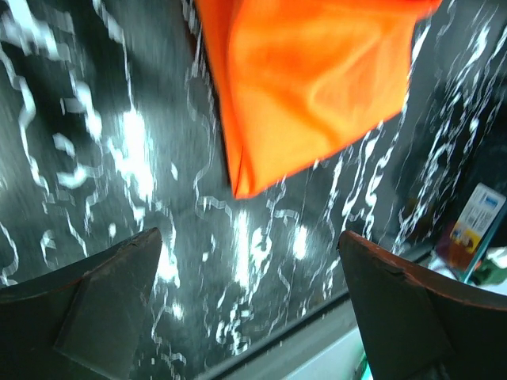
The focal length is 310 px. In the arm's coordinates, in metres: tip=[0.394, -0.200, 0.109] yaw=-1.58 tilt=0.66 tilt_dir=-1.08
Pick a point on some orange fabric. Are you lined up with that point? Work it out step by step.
Orange fabric: pixel (309, 73)
Going straight down, the gripper lands at: (175, 158)
Error right in the picture ≈ 0.074 m
Error up in the picture ≈ 0.058 m
Picture right, in the arm's axes = (cos(yaw), sin(yaw)) = (cos(-1.58), sin(-1.58)) = (-0.009, -1.000)
Picture up, in the arm's axes = (-sin(yaw), cos(yaw)) = (1.000, -0.009)
Move = error right × picture right + error up × picture up = 0.074 × (-0.009, -1.000) + 0.058 × (1.000, -0.009) = (0.057, -0.075) m
Goal = tip + move = (0.394, -0.200) + (0.057, -0.075) = (0.451, -0.275) m
Distance to move = √(0.057² + (-0.075)²) = 0.094 m
Lined up (within 0.02 m)? 0.094 ≥ 0.02, so no
